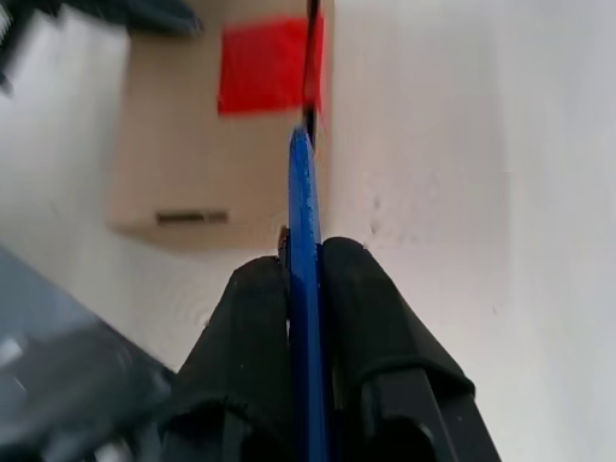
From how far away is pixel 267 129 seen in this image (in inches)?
7.91

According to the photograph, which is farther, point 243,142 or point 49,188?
point 49,188

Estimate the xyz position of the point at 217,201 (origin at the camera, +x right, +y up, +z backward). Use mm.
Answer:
(-39, 13, -200)

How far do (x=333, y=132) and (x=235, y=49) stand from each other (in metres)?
0.07

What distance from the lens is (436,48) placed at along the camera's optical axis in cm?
26.1

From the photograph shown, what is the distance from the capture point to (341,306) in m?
0.07

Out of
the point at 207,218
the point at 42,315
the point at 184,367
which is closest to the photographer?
the point at 184,367

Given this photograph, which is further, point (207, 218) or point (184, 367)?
point (207, 218)

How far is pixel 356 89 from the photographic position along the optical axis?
10.43 inches

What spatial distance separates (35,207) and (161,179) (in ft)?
0.48

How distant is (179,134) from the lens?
21.1cm

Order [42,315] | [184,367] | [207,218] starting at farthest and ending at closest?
[42,315] > [207,218] > [184,367]

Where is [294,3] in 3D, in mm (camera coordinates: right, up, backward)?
(-7, 104, -212)

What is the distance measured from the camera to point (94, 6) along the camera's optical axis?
0.685 feet

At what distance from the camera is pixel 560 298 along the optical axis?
221 mm

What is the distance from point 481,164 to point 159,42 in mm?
170

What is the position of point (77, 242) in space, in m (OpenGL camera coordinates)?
(-0.144, -0.007, -0.286)

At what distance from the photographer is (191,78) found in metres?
0.21

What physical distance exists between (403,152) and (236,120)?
0.09m

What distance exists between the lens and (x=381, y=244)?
9.61 inches

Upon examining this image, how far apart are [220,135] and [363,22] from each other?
12.5 cm

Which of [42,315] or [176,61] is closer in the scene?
[176,61]
